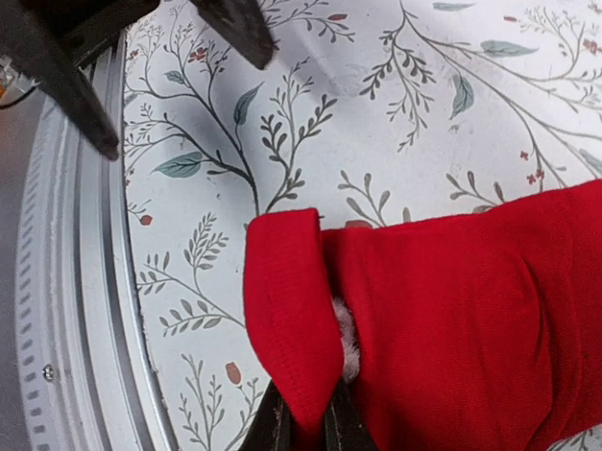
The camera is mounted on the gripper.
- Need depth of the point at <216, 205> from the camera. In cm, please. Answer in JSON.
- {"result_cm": 14.0}
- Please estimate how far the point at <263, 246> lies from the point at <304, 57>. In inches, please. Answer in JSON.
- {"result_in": 4.6}
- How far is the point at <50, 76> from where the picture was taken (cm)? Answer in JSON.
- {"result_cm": 6.8}
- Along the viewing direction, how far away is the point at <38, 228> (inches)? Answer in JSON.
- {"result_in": 7.4}
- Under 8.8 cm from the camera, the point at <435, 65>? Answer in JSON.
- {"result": false}
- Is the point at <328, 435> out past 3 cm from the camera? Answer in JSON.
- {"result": true}
